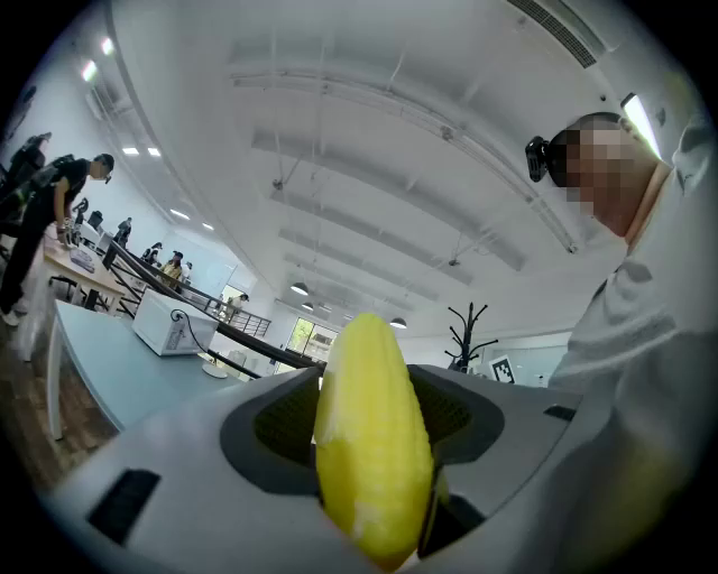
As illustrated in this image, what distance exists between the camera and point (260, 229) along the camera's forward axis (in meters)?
3.85

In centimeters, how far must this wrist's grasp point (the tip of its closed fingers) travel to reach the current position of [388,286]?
537.2

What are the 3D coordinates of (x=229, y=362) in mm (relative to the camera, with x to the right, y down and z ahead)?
(-903, 533, 929)

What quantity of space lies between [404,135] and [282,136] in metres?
1.87

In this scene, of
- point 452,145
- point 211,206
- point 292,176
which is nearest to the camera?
point 452,145

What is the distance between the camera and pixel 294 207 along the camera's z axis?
3610mm

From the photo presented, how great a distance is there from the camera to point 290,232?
184.86 inches

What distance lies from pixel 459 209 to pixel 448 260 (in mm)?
1486

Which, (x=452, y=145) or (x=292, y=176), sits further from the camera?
(x=292, y=176)

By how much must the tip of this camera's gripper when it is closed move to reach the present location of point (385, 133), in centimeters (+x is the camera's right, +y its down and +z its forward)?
(30.1, -199.3, 161.8)

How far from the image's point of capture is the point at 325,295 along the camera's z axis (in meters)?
6.84

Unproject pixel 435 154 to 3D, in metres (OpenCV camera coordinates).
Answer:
(0.954, -1.681, 1.743)

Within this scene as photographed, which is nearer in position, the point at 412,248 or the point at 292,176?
the point at 292,176

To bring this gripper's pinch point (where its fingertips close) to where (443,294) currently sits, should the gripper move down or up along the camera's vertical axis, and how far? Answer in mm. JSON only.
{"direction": "down", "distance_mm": 226}

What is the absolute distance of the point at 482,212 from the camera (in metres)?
2.22

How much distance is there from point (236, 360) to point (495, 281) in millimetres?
8724

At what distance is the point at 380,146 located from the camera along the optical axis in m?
1.91

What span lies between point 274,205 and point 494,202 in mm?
4484

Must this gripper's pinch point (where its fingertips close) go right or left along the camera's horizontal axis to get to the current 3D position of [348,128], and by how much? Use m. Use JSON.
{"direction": "left", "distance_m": 0.179}

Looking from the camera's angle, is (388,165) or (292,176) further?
(292,176)

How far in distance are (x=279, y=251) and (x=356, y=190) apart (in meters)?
3.90

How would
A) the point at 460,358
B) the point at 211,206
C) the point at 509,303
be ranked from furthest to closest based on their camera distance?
the point at 509,303 → the point at 211,206 → the point at 460,358

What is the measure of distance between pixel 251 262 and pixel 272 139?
10.185 feet

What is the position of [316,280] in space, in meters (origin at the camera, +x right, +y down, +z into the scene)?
(-1.728, -0.171, 6.481)

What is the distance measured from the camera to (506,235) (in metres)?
2.31

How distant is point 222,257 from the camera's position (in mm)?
4865

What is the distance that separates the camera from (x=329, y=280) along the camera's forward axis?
242.91 inches
